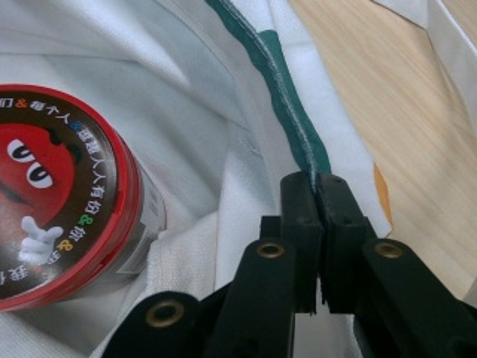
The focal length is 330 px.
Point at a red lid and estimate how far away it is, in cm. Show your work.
Location: (51, 176)
Endpoints: (52, 90), (52, 296)
Size in pixels = 296 - 90 = 206 px
Physical size ≈ 6.0 cm
Distance from the camera = focal length * physical size / size in pixels = 330 * 6.0 / 206 = 9.6 cm
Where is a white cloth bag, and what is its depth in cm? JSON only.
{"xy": [198, 72], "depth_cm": 14.5}
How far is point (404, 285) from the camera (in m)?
0.060
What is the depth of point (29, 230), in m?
0.084
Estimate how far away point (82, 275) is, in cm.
8.8
